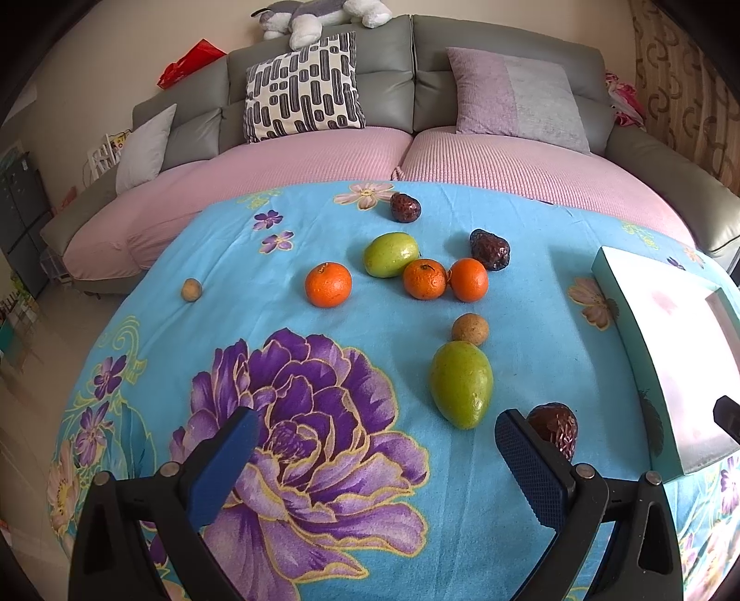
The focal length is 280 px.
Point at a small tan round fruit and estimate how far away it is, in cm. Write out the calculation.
Location: (470, 329)
Edges: (452, 324), (489, 332)
Apparent size = sqrt((489 - 452)^2 + (332 - 324)^2) = 38 px
Physical size: about 2.6 cm
Distance from the camera = focal length * physical size / apparent size = 280 * 2.6 / 38 = 19.2 cm
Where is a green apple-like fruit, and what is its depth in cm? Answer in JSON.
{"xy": [391, 254], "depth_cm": 23.5}
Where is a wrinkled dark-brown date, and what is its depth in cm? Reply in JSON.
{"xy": [555, 428], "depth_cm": 12.9}
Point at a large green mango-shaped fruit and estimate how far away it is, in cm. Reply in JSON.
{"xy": [461, 391], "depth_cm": 14.9}
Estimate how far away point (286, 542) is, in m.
0.118
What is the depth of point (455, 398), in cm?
14.9
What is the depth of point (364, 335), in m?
0.211
